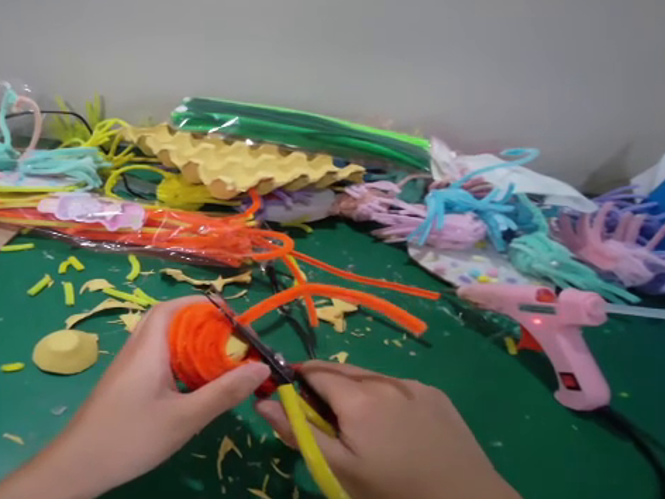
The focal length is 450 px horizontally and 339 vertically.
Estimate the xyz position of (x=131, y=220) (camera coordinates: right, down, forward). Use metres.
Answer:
(-0.195, -0.036, 0.405)

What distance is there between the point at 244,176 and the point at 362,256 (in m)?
0.174

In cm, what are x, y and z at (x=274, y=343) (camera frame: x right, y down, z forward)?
(-4.9, 10.3, 37.6)

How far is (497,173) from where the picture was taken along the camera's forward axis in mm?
579

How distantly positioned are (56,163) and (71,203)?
0.240 feet

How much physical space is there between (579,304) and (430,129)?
428 millimetres

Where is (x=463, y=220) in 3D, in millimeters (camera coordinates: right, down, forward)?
(128, -42, 536)

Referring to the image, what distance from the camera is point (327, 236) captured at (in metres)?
0.538

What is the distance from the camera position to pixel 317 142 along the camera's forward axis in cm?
54.7

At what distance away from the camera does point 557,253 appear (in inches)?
20.90

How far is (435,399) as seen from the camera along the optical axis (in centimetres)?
25.5

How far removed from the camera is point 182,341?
212 mm

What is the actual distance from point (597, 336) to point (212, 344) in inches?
16.61

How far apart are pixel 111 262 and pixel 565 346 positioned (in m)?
0.367

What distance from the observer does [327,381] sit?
0.246 metres

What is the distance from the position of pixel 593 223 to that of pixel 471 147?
23.2 centimetres

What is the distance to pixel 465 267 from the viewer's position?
21.06 inches

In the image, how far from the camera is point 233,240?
38.9 centimetres
